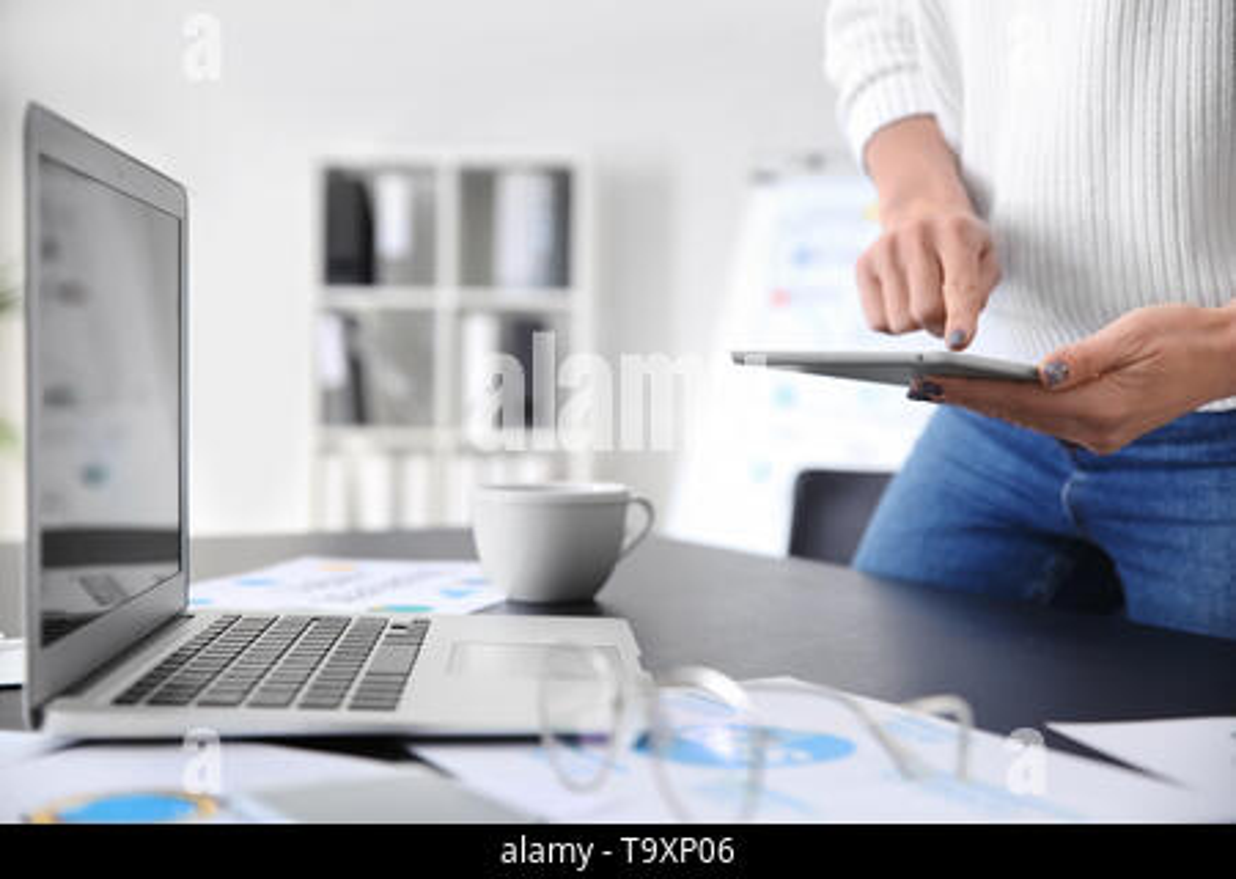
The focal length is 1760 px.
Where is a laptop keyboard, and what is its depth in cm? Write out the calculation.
Pixel: (287, 666)
Endpoints: (113, 701), (418, 652)
Size in the image = √((418 - 113)² + (701 - 652)²) = 309 px
Physical size ≈ 12.2 cm
Distance = focal length × physical size / size in the image = 1760 × 12.2 / 309 = 69.5 cm
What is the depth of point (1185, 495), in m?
0.973
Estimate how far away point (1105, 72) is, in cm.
96.7
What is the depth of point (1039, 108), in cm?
100.2
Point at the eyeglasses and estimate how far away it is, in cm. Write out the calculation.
Pixel: (693, 732)
Endpoints: (545, 721), (968, 754)
Size in the image = √((968 - 545)² + (754 - 721)²) = 424 px
Physical size ≈ 14.6 cm
Distance = focal length × physical size / size in the image = 1760 × 14.6 / 424 = 60.6 cm
